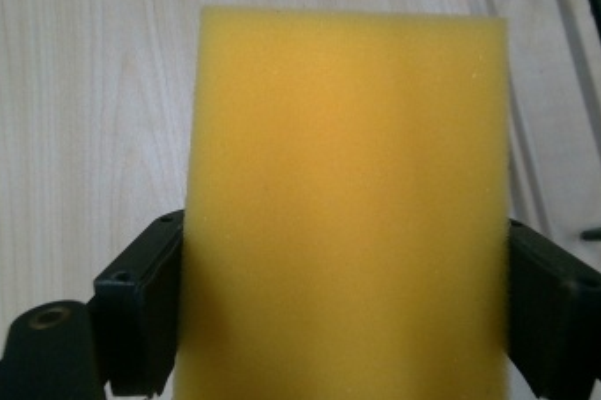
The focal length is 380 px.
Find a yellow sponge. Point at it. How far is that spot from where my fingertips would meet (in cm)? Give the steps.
Where the fingertips would meet: at (325, 231), depth ≈ 11.2 cm
Yellow sponge: at (344, 296), depth ≈ 6.9 cm
Forward = object depth - fingertip depth = 6.9 - 11.2 = -4.3 cm
Right of the fingertips ≈ 0.0 cm
Down from the fingertips ≈ 0.8 cm
Distance = √(forward² + right² + down²) = √((-4.3)² + 0.0² + 0.8²) = 4.4 cm
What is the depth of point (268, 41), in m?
0.074
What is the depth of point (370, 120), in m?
0.071
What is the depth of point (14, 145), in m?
0.169
